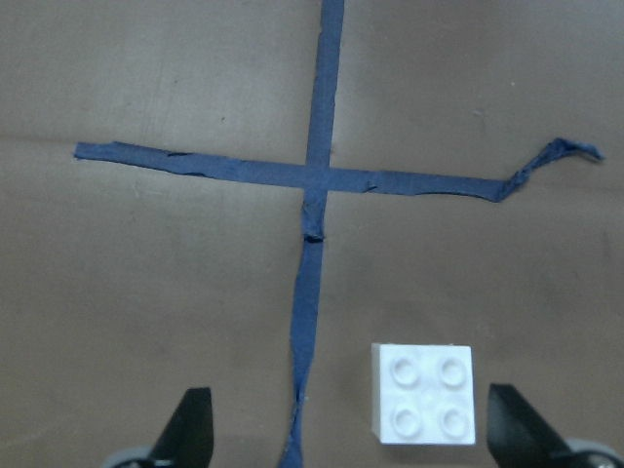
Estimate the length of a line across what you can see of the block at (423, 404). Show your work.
Actual span ≈ 3.2 cm
Endpoints: (423, 345), (423, 444)
Span in pixels = 444 - 345 = 99 px
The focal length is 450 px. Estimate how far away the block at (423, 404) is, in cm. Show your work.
Distance from the camera = focal length * actual span / span in pixels = 450 * 3.2 / 99 = 14.5 cm
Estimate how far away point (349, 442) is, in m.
0.17
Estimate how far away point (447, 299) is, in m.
0.18
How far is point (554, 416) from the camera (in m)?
0.17
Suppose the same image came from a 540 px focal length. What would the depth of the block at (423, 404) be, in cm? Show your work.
Distance from the camera = focal length * actual span / span in pixels = 540 * 3.2 / 99 = 17.5 cm
